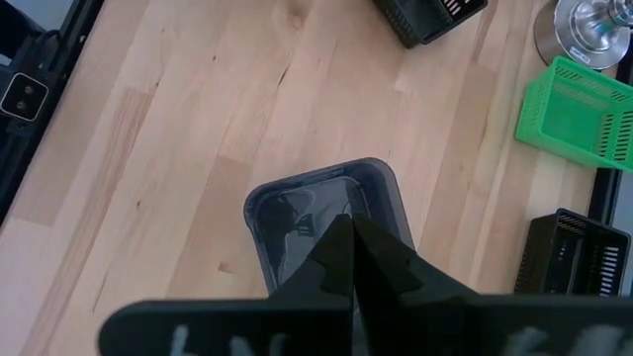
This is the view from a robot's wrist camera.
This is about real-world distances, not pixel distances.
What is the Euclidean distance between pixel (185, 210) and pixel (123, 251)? About 8.0 cm.
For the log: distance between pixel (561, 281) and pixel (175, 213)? About 52.2 cm.
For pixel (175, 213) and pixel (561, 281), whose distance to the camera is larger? Pixel (561, 281).
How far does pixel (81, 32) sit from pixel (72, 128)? About 11.4 cm.
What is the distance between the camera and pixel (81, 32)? About 37.0 cm.
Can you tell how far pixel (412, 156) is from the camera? About 43.2 cm.
